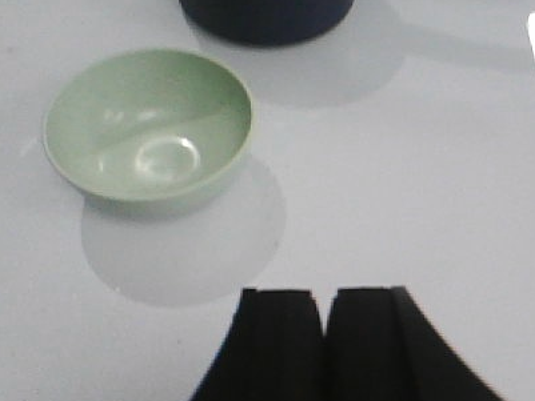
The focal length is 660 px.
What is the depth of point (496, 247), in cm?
45.0
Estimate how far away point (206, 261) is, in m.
0.433
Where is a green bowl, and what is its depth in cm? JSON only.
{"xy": [151, 125], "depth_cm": 50.3}
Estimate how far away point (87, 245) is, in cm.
43.7
